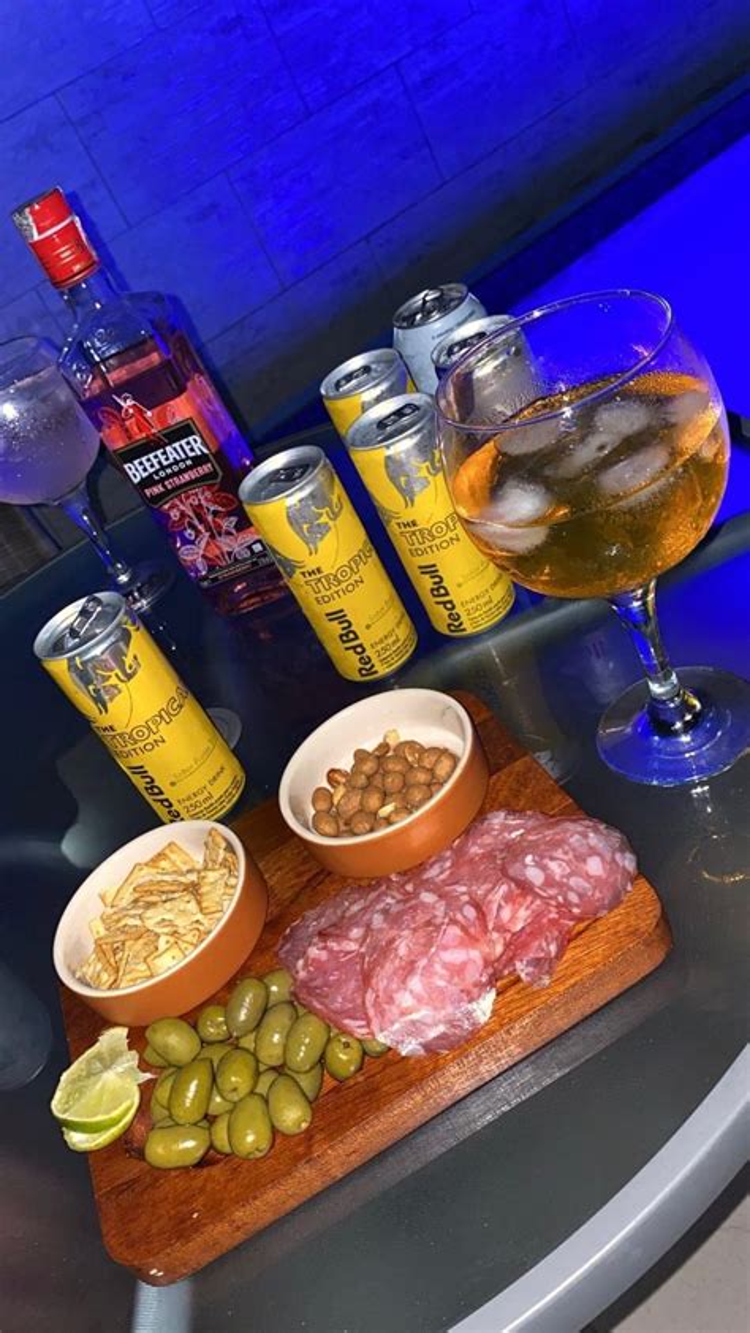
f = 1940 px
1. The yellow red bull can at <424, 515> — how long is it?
Maybe 130 mm.
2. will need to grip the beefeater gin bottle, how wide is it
I'd estimate 72 mm.
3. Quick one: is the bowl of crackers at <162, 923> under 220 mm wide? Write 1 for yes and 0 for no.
1
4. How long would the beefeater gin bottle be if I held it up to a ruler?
It's about 279 mm long.
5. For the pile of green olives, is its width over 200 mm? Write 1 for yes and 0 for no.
0
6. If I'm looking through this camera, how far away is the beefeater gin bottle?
The camera is 1139 mm from the beefeater gin bottle.
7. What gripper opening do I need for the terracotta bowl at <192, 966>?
The terracotta bowl at <192, 966>: about 104 mm.
